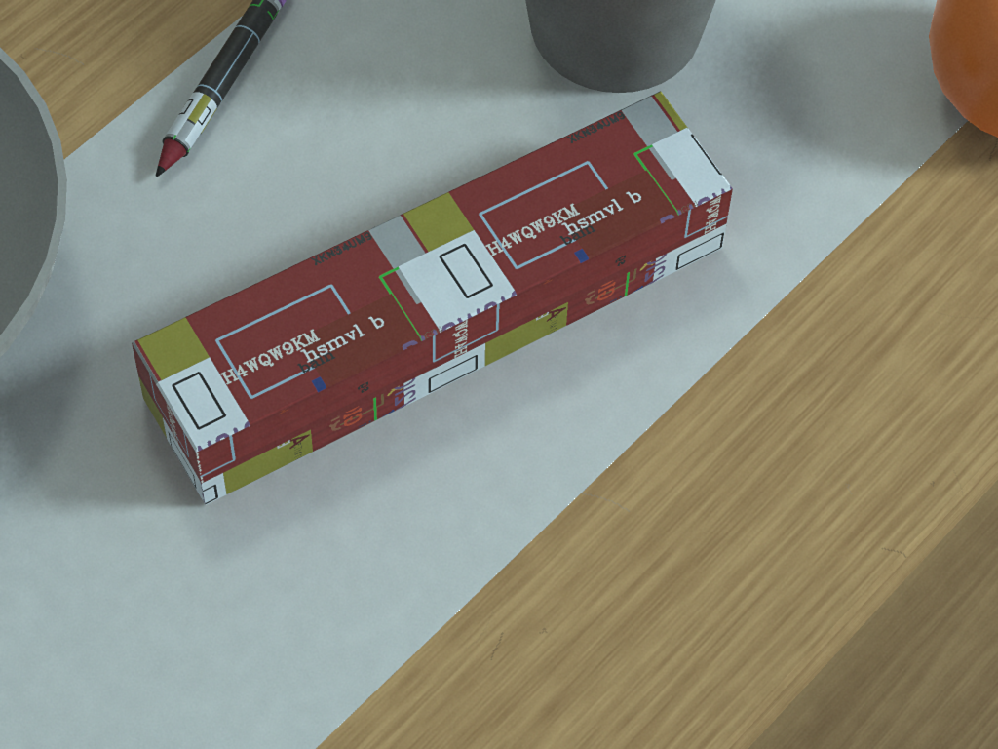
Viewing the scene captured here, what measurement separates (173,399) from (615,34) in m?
0.203

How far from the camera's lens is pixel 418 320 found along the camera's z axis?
0.854m

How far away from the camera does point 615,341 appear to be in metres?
0.897

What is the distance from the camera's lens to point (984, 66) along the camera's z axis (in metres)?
0.895

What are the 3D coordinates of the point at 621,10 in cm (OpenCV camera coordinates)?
(4.2, -12.4, 89.1)

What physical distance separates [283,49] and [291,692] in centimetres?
25.1

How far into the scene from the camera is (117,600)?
0.847 metres

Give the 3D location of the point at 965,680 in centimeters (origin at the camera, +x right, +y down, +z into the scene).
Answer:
(32.7, 21.4, 183.9)

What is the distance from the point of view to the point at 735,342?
897mm

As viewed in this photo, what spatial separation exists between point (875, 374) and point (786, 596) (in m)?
0.090

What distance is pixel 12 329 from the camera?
32.94 inches

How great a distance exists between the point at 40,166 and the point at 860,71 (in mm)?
297

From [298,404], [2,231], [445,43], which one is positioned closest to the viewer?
[298,404]

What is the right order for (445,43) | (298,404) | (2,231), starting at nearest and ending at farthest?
1. (298,404)
2. (2,231)
3. (445,43)

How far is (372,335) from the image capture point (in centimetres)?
85.0

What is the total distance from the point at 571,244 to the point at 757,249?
0.081m

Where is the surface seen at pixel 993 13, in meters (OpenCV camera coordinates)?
(0.168, -0.123, 0.891)

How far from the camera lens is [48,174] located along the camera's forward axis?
34.62 inches

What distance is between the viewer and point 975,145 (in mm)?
939

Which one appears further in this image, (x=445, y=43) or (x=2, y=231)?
(x=445, y=43)

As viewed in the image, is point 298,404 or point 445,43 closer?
point 298,404

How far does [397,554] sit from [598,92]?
19.7 centimetres
